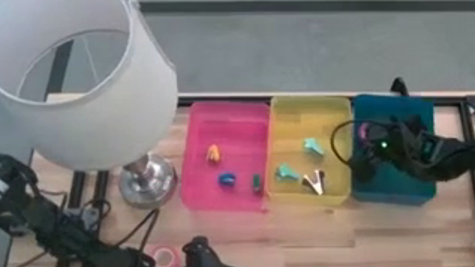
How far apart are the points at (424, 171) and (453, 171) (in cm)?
4.9
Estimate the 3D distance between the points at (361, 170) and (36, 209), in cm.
62.8
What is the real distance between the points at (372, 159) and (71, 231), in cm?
61.0
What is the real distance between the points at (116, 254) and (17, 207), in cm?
16.8
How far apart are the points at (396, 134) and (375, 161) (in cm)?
15.5
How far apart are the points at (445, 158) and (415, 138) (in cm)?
8.2
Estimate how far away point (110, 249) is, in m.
0.778
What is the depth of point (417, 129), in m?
1.026
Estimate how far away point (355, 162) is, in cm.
101.5
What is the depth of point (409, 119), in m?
1.017
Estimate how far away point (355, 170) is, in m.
1.019
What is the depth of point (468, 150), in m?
0.819
